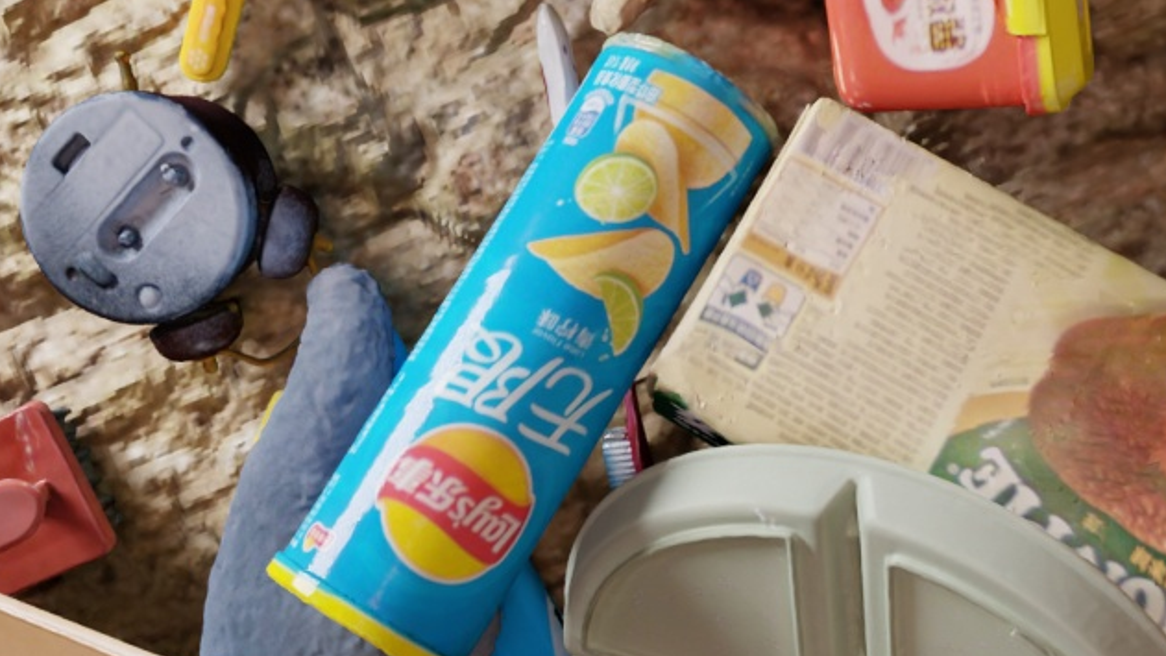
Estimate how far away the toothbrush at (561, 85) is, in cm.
61.5
